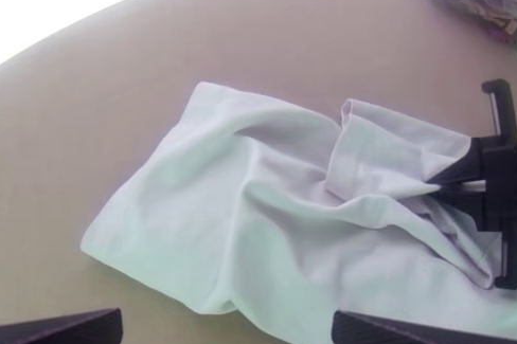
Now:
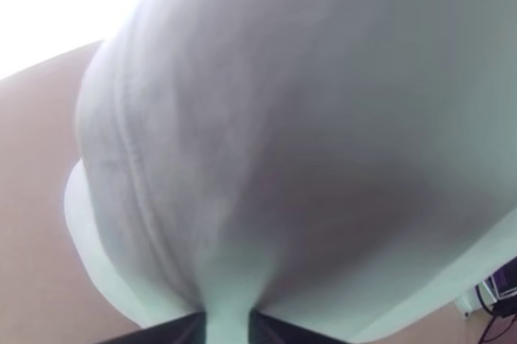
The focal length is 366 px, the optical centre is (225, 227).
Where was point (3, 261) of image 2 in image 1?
[141, 162]
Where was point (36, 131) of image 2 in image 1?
[179, 39]
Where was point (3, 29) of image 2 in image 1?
out of view
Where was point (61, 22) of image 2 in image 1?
out of view
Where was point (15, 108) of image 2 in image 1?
[154, 18]
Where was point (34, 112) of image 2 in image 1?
[176, 22]
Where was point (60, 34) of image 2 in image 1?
out of view
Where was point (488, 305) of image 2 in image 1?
out of view
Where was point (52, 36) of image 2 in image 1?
out of view
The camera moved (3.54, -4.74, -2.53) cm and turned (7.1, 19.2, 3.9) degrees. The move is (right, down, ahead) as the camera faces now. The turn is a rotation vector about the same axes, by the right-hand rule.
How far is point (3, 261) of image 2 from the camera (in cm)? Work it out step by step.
Same point in image 1: (141, 162)
Lens distortion: too large to triangulate
Depth by eye ≈ 31.7 cm
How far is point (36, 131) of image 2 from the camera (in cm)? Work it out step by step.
Same point in image 1: (179, 39)
Lens distortion: too large to triangulate
Depth by eye ≈ 38.8 cm
